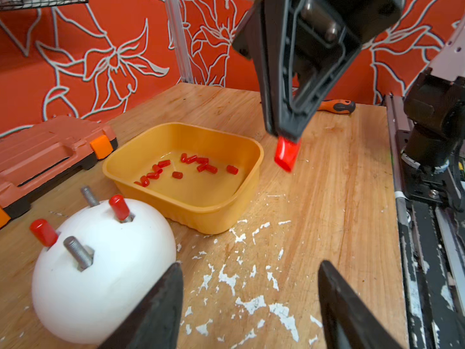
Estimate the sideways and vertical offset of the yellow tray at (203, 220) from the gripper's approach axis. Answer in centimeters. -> left 5.7 centimeters, then down 11.2 centimeters
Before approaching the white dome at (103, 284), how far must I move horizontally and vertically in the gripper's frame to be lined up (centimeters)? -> left 11.3 centimeters, then down 7.5 centimeters
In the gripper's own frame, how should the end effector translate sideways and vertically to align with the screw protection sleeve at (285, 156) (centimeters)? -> right 2.3 centimeters, then up 2.4 centimeters
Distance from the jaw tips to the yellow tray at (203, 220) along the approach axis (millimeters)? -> 145 millimeters
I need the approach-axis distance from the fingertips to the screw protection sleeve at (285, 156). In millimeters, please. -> 55 millimeters
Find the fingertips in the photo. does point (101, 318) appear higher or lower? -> lower
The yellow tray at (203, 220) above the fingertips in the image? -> yes
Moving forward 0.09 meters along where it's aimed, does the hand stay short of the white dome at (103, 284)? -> no
